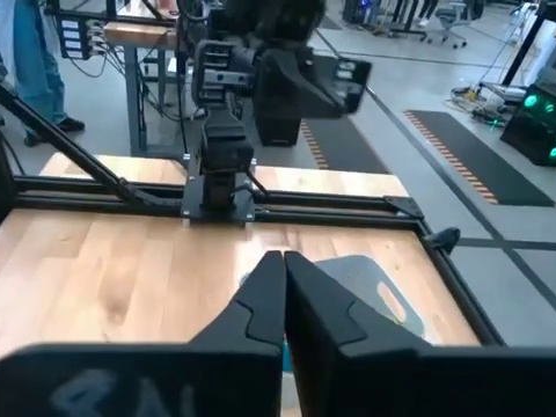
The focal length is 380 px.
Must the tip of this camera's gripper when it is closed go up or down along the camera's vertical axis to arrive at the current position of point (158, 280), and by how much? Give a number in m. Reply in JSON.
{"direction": "down", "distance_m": 0.086}

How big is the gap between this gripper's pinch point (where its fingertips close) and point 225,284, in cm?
45.0

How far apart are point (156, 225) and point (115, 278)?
127 mm

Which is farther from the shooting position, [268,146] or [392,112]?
[392,112]

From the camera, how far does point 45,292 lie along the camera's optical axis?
47.7cm

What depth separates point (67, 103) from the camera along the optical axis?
2.676m

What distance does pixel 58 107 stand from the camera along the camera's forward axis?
2285 mm

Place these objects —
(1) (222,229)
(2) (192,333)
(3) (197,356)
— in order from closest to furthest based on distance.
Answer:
1. (3) (197,356)
2. (2) (192,333)
3. (1) (222,229)

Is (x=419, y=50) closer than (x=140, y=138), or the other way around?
(x=140, y=138)

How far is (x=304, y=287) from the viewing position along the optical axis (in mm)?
82

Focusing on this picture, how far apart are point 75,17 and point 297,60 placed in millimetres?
1698

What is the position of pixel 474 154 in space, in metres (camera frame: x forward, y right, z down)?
(3.048, 1.507, -0.416)

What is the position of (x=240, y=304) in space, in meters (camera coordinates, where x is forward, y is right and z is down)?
(0.073, -0.007, 0.018)

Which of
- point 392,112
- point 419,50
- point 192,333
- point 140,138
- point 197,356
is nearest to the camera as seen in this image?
point 197,356

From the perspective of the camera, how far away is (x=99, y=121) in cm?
254.5

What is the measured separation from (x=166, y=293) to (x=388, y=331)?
0.490 meters

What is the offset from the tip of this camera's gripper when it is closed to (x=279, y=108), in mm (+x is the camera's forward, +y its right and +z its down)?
(228, 1, -107)

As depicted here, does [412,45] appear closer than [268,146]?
No

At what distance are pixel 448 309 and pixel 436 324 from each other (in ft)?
0.135

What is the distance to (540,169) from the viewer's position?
117.79 inches

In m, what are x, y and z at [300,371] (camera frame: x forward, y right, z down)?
(0.083, 0.005, 0.036)

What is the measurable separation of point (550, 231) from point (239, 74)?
2.600m

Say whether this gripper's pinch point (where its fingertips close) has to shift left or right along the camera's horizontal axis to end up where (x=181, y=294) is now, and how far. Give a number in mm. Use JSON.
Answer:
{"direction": "left", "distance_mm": 135}

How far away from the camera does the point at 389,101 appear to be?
3.688 m

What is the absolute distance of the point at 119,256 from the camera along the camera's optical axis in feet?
1.800

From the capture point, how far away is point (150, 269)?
540 mm

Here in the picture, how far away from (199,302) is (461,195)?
7.848 ft
